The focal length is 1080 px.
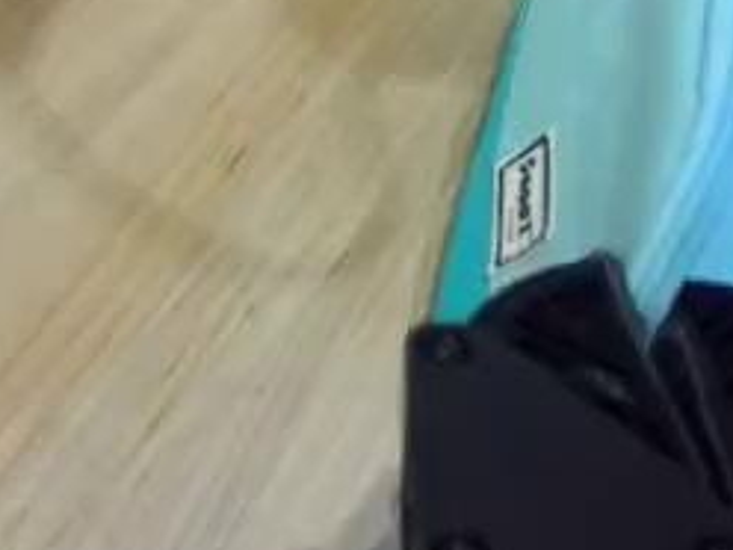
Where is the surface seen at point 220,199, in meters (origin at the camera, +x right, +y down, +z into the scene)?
(-0.039, -0.020, 0.289)

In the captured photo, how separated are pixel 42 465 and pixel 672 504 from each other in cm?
16.6

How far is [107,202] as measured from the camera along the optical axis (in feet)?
0.929

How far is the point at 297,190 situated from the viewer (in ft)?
0.968

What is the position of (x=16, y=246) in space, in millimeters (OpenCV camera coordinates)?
(-87, -7, 271)

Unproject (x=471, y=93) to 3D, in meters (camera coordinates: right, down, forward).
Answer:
(0.032, -0.056, 0.327)

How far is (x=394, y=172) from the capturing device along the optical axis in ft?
0.996

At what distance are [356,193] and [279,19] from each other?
0.236 feet

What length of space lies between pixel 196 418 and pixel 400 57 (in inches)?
5.39

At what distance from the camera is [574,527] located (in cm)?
11.0

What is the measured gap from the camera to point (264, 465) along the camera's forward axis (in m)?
0.249

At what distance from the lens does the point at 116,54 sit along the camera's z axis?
31.4 cm

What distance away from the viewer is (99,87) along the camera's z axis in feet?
1.003

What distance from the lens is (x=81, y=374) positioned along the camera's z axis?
25.5 cm

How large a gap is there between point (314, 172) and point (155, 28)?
0.072 m

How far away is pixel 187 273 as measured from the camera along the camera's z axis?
27.5cm

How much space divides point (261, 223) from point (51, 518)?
9.2 centimetres

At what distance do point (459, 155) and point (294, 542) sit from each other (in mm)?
124
